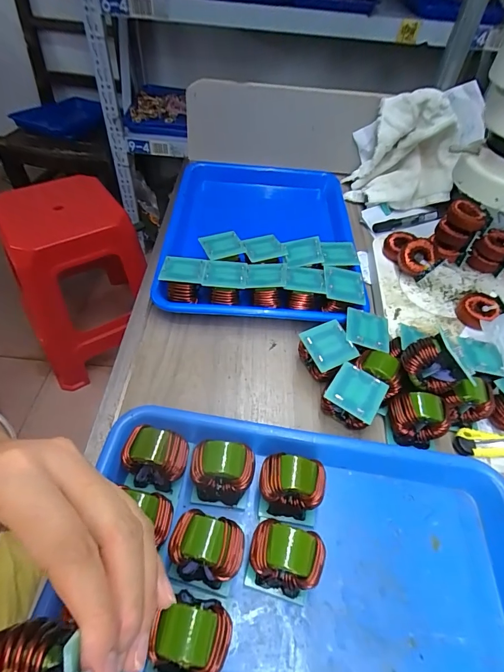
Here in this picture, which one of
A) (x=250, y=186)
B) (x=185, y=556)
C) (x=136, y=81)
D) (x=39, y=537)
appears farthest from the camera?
(x=136, y=81)

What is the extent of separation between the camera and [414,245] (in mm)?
450

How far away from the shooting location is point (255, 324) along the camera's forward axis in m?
0.439

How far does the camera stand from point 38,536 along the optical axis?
0.406ft

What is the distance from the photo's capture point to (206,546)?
241 millimetres

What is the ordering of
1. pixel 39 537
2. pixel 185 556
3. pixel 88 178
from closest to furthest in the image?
1. pixel 39 537
2. pixel 185 556
3. pixel 88 178

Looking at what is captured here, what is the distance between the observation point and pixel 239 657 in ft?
0.798

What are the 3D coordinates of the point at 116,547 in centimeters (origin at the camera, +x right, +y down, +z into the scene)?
(-4.9, 7.6, 13.4)

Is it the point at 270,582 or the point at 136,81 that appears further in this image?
the point at 136,81

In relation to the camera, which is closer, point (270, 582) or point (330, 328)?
point (270, 582)

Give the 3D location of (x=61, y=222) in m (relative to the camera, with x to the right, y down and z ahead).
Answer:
(-0.503, -0.300, 0.983)

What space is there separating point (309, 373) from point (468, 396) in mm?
148

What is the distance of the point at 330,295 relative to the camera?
40.8 cm

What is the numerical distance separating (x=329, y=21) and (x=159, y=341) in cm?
110.7

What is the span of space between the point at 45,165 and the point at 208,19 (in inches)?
32.37

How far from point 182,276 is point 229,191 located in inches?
11.89

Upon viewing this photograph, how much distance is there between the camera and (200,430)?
0.320 meters

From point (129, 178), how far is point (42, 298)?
0.660 m

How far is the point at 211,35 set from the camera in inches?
44.18

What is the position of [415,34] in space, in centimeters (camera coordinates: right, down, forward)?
(45.1, -83.4, 103.0)

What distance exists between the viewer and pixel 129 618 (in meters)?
0.128

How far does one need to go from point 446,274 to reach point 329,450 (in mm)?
301

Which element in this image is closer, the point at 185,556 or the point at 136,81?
the point at 185,556
